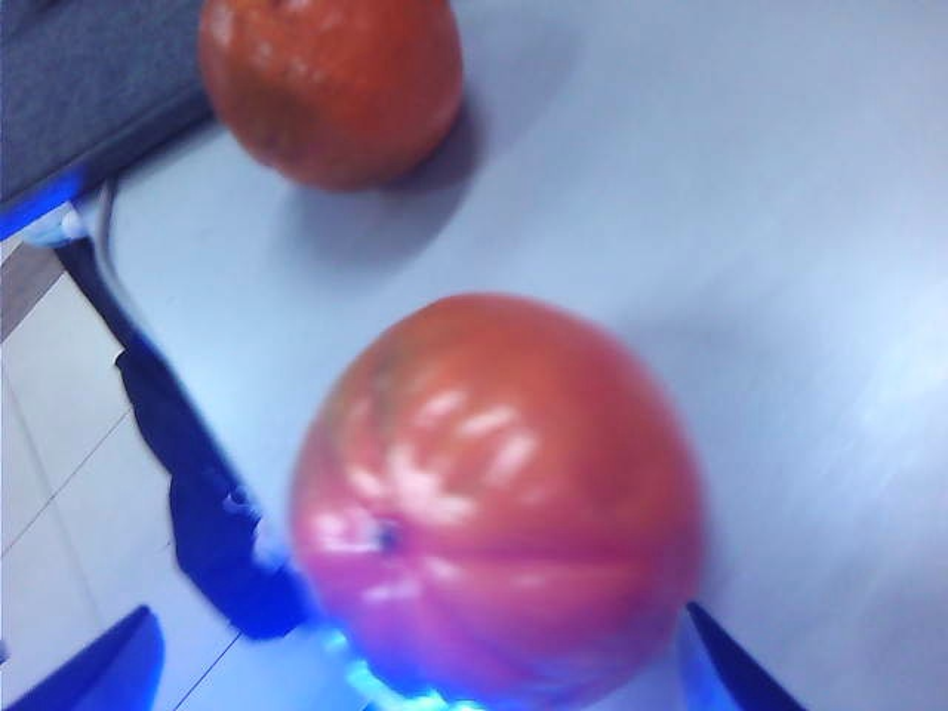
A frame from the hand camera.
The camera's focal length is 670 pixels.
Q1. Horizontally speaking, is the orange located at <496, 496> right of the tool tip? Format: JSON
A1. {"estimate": true}

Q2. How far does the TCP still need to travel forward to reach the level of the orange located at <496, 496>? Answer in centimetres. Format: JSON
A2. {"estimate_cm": 1.4}

